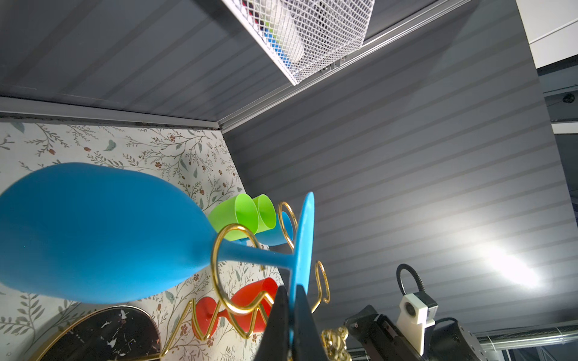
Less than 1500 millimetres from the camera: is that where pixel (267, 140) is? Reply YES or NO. YES
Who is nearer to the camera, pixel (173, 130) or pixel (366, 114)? Pixel (173, 130)
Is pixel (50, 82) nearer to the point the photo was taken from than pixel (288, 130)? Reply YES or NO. YES
